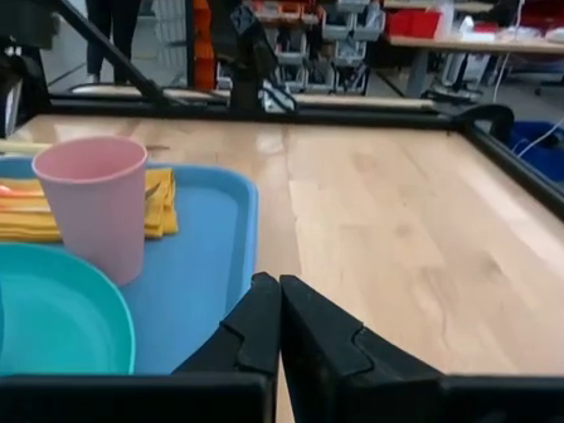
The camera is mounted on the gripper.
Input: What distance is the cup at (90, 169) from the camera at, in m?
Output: 0.348 m.
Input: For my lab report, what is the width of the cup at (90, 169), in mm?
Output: 67 mm.
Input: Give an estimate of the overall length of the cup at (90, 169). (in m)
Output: 0.103 m.
